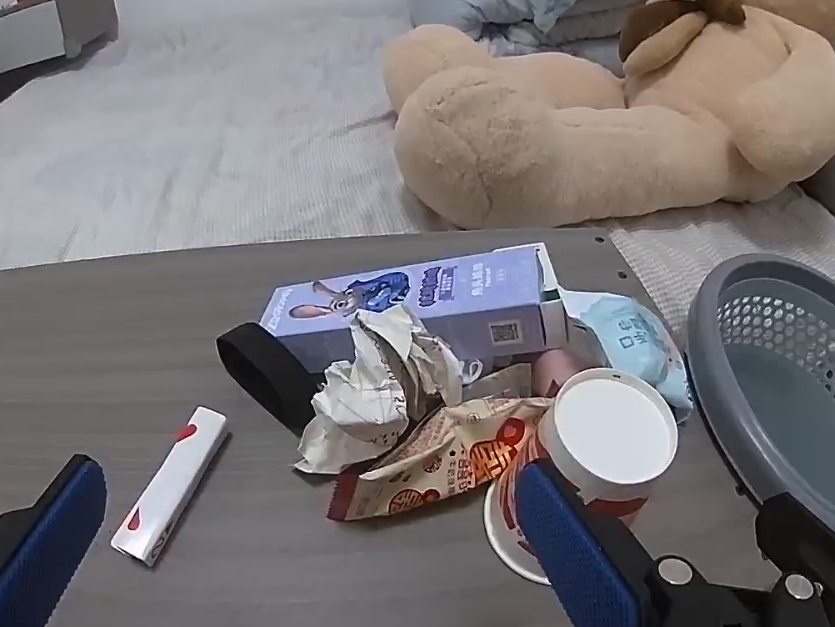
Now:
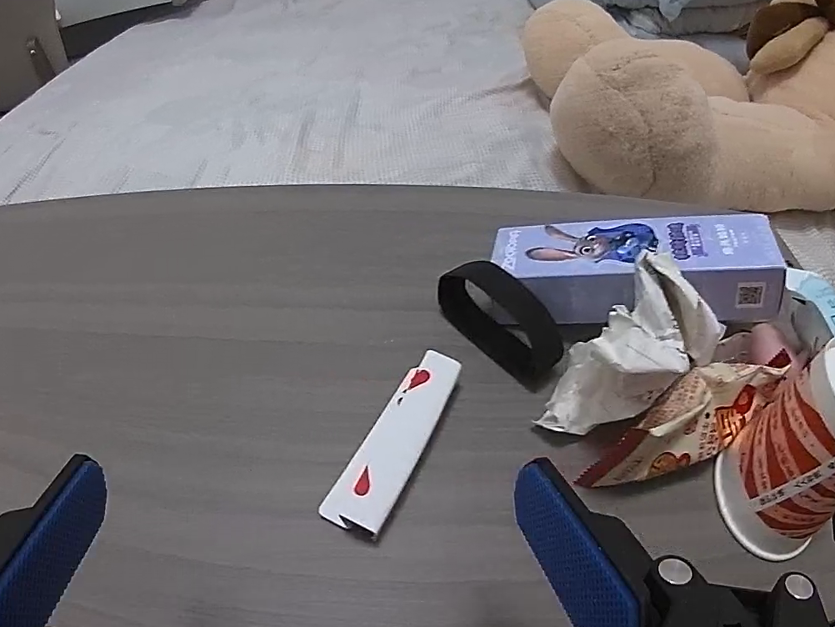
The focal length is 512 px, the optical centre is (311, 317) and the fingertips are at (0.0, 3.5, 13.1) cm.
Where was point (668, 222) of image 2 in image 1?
[429, 266]
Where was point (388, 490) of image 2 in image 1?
[153, 527]
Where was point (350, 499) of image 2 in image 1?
[125, 534]
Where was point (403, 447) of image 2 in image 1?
[171, 491]
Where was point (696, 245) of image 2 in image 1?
[446, 289]
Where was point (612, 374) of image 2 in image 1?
[335, 424]
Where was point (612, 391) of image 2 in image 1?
[351, 436]
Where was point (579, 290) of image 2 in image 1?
[332, 343]
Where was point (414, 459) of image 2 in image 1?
[179, 500]
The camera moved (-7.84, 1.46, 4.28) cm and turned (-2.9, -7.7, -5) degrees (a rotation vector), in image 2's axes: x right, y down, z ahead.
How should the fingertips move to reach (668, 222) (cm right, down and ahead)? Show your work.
In image 1: (429, 266)
Lens distortion: too large to triangulate
Depth by eye ≈ 20.2 cm
Right of the camera ≈ 17.4 cm
Down from the camera ≈ -4.7 cm
Offset = (right, down, depth) − fingertips = (17.4, -4.7, 20.2) − (0.0, 3.5, 13.1) = (17.4, -8.2, 7.1) cm
If I closed now, would that point be between the fingertips? no
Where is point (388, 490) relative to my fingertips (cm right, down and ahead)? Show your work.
In image 1: (153, 527)
Lens distortion: too large to triangulate
Depth by eye ≈ 18.0 cm
Right of the camera ≈ 2.8 cm
Down from the camera ≈ 6.4 cm
Offset = (right, down, depth) − fingertips = (2.8, 6.4, 18.0) − (0.0, 3.5, 13.1) = (2.8, 2.9, 4.9) cm
If I closed now, would that point be between the fingertips? no
